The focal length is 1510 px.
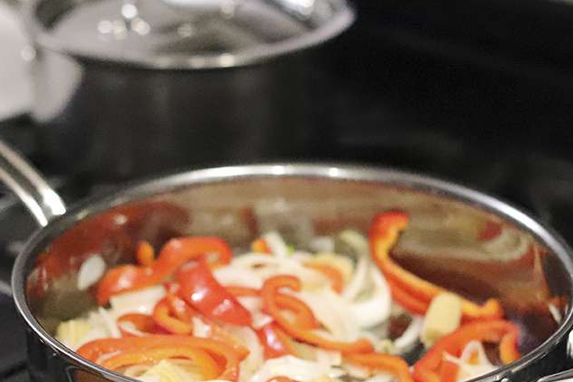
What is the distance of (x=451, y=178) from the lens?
1135 millimetres

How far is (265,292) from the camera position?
853 millimetres

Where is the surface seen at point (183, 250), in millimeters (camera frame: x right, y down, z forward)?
(-61, 35, 882)

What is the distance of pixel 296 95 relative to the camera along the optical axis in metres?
1.05

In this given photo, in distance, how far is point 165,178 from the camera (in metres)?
0.89

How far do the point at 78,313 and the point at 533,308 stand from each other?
259 mm

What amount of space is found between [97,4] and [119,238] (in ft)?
1.02

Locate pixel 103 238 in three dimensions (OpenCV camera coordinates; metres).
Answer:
(-0.11, 0.03, 0.87)

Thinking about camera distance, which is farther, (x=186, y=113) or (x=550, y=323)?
(x=186, y=113)

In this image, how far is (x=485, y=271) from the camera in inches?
34.6

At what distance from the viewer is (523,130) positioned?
1167mm

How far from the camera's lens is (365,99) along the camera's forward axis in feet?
4.10

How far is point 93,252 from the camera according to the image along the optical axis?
2.84ft

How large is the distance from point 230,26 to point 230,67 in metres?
0.08

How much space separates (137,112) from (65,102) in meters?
0.06

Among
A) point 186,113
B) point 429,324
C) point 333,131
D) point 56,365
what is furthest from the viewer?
point 333,131

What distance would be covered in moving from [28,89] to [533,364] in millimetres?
737

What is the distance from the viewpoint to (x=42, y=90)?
3.50 feet

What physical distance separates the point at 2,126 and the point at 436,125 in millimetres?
347

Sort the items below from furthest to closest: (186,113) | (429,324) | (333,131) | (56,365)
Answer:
1. (333,131)
2. (186,113)
3. (429,324)
4. (56,365)

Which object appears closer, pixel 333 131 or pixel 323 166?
pixel 323 166

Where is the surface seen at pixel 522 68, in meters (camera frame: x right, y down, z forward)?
(0.18, -0.09, 1.15)
